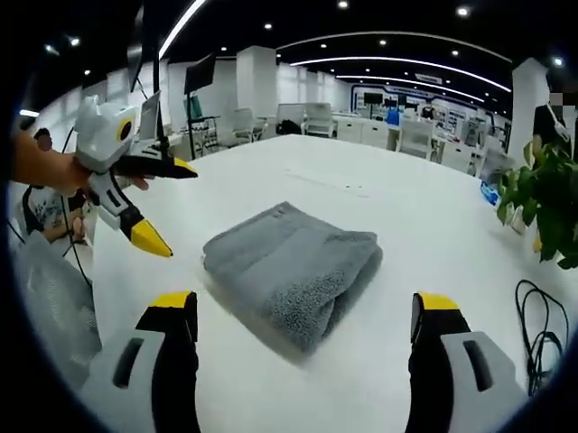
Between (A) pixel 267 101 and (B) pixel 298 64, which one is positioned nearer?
(A) pixel 267 101

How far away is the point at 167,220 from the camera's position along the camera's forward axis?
353 millimetres

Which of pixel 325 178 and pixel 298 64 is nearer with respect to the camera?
pixel 325 178

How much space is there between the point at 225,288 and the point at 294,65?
262.90 inches

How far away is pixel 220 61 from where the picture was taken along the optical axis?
3559 mm

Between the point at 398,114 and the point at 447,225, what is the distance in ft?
10.86

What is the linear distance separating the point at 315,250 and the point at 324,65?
7.19 m

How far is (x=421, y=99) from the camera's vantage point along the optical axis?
4660mm

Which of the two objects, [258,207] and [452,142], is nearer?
[258,207]

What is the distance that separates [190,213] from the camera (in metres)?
0.38

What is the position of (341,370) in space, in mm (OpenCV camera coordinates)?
(41, 150, 131)

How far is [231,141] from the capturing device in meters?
3.07

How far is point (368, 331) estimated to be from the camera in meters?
0.17

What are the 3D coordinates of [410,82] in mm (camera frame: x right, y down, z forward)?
(3792, -4402, 4559)

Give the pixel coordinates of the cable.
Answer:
(542, 329)

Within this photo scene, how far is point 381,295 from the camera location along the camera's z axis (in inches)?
8.08

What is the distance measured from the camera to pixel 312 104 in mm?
2774

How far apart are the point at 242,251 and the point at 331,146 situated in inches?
31.19
